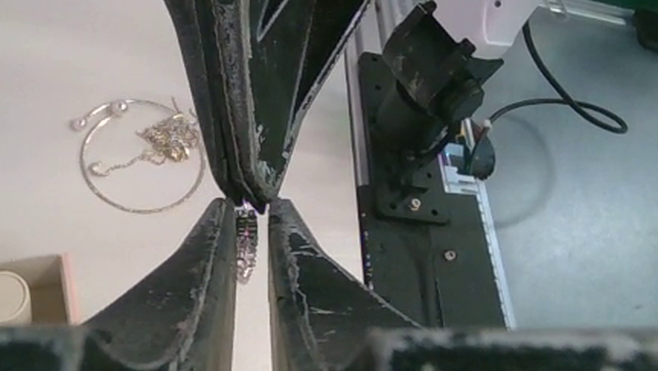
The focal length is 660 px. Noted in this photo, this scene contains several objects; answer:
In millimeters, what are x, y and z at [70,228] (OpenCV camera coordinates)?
(-199, 34, 491)

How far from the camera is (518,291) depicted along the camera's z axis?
0.595 metres

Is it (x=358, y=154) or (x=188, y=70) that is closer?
(x=188, y=70)

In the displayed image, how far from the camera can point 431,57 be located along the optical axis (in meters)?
0.531

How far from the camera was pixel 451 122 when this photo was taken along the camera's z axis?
1.880 feet

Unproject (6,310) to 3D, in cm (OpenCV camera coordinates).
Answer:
(-18.5, 7.3, 36.5)

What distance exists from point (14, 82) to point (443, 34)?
1.206 ft

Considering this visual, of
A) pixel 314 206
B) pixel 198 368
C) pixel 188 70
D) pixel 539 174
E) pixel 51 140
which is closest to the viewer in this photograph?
pixel 198 368

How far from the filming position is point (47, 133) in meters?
0.529

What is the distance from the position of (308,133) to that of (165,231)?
0.574 feet

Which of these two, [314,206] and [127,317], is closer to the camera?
[127,317]

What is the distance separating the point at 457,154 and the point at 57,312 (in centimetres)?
41.3

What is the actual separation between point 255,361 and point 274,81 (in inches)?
14.59

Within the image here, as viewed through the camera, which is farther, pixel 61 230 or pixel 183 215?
pixel 183 215

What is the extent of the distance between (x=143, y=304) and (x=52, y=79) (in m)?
0.532

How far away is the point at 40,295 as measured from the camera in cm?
38.4

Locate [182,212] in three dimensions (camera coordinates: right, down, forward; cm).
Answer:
(-12.1, 2.2, 53.3)

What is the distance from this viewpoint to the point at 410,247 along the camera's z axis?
58.4 centimetres

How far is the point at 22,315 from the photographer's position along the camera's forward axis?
0.367 metres

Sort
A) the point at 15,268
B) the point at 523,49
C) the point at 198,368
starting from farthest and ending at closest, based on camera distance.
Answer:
the point at 523,49
the point at 15,268
the point at 198,368

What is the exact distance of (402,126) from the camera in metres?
0.601

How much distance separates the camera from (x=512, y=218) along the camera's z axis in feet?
2.103

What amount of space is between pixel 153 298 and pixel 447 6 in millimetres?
472
